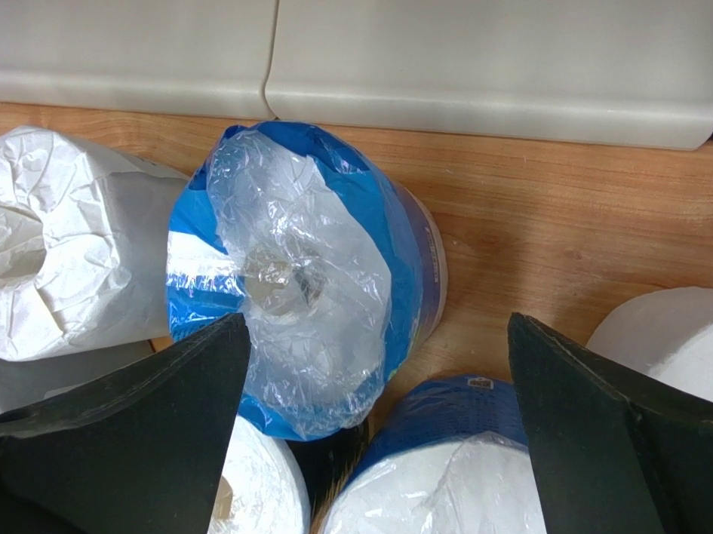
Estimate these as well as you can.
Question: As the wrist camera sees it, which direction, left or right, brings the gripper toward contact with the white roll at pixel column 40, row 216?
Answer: left

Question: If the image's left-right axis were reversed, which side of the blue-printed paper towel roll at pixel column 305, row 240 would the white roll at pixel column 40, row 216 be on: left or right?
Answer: right

